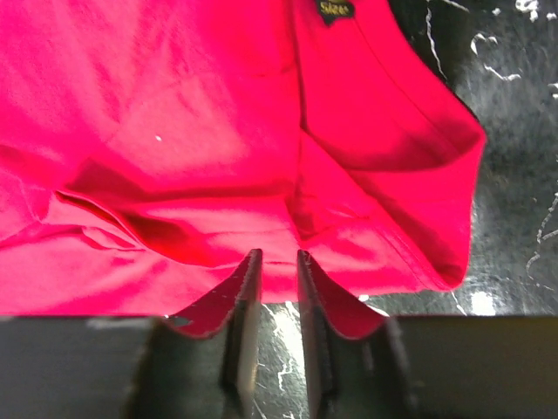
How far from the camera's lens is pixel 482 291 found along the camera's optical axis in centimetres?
17.8

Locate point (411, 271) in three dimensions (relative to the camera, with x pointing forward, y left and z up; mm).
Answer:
(165, -63, -28)

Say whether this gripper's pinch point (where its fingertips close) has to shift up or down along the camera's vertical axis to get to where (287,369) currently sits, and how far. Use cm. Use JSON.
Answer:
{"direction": "down", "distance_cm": 10.1}

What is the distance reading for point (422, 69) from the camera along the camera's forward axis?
13.5 cm

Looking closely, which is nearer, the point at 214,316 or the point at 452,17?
the point at 214,316

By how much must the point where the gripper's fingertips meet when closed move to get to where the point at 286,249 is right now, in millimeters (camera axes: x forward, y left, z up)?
(37, -4, 0)

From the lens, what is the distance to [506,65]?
0.427 ft

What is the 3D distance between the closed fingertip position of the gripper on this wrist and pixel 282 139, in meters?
0.055

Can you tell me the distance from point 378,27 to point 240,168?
0.090 metres

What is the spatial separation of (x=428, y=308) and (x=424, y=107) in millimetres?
114

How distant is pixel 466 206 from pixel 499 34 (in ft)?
0.222

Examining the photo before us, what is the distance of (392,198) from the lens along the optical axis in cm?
15.9

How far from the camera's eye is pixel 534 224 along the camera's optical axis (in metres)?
0.154

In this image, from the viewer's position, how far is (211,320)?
0.076 m

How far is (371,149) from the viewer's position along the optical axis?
0.157 meters

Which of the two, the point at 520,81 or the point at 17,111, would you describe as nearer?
the point at 520,81

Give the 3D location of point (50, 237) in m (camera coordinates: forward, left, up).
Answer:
(0.272, 0.187, -0.020)

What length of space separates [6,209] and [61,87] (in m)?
0.146

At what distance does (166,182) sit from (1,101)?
126 mm

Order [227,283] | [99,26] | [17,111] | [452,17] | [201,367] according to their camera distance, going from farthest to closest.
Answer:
[17,111]
[99,26]
[452,17]
[227,283]
[201,367]

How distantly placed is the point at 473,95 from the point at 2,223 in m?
0.354

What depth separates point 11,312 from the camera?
14.32 inches

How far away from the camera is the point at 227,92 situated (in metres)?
0.154

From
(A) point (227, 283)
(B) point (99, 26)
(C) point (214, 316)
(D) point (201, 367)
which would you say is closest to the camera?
(D) point (201, 367)

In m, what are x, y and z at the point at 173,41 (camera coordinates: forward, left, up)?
(0.152, 0.049, 0.077)

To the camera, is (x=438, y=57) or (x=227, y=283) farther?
(x=438, y=57)

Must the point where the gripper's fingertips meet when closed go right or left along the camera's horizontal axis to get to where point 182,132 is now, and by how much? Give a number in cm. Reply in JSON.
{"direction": "left", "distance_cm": 5.1}
